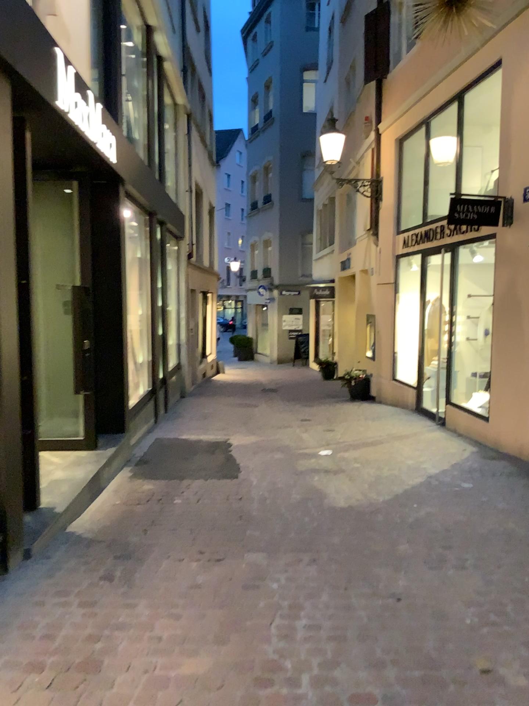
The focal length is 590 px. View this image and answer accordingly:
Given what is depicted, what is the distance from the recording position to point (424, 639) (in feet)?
8.49

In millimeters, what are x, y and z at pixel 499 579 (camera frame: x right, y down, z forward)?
(1271, 1262, 3174)

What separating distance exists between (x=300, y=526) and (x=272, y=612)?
52.6 inches

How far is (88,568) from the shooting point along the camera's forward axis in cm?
329

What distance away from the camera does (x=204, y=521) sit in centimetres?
420

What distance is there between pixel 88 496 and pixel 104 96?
10.5 ft

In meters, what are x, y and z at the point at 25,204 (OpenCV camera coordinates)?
(-1.32, -0.78, 3.26)

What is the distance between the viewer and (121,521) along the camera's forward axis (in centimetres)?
414

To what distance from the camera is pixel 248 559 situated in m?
3.47

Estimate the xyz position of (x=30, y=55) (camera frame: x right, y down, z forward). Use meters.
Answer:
(-1.28, -1.59, 3.23)

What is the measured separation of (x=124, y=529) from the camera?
13.1 feet

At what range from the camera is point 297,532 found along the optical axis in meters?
3.99

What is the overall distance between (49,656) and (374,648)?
1.35 meters

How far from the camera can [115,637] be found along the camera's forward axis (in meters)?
2.55

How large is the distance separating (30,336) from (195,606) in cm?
172

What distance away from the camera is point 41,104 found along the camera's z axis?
140 inches
